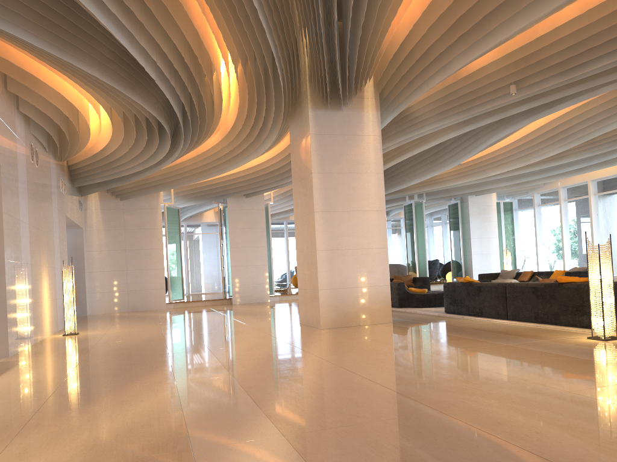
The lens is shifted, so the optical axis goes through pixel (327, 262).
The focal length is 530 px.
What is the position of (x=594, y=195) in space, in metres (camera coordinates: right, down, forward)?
(9.01, -2.23, 18.01)

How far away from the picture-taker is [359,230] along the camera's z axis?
8.74m

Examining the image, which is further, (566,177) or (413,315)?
(566,177)

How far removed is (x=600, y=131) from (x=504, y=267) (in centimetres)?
628

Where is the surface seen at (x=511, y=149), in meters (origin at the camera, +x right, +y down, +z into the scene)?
(4.90, -2.99, 14.21)

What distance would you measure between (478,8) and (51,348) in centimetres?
736

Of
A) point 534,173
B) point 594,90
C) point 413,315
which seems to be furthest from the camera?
point 534,173

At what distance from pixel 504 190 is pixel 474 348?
1511 centimetres

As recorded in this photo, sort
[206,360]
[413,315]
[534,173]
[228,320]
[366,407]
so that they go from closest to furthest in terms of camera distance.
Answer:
[366,407]
[206,360]
[413,315]
[228,320]
[534,173]

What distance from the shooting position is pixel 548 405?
10.9ft

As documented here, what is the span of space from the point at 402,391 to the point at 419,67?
5.29m

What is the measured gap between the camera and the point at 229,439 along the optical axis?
2991 mm

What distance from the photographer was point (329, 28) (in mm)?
6951

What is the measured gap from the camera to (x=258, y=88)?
32.6ft

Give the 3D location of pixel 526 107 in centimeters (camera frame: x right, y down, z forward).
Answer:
(342, -265, 918)

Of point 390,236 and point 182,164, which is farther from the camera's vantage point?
point 390,236

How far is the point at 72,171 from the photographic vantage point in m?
13.6

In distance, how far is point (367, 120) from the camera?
8858 millimetres

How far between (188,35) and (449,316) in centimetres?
607

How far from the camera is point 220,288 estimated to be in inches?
987

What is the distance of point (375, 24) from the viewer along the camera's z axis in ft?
22.5

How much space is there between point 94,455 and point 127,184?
14358 millimetres

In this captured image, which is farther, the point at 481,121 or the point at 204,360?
the point at 481,121
